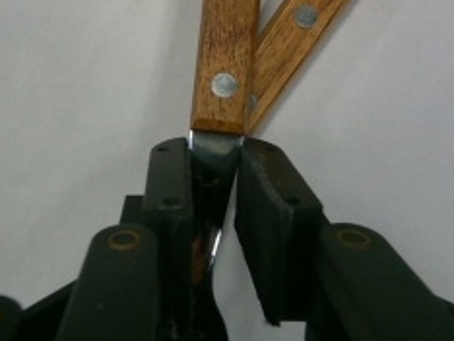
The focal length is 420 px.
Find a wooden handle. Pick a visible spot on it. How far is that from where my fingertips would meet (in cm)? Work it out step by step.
Where the fingertips would meet: pixel (214, 171), depth ≈ 11.4 cm
Wooden handle: pixel (227, 39), depth ≈ 10.1 cm
Ahead = object depth − fingertip depth = 10.1 − 11.4 = -1.3 cm
Right of the fingertips ≈ 0.2 cm
Down from the fingertips ≈ -3.2 cm
Total distance = √(ahead² + right² + down²) = √((-1.3)² + 0.2² + (-3.2)²) = 3.5 cm
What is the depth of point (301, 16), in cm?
10.9
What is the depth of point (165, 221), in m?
0.070
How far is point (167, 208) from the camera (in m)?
0.071
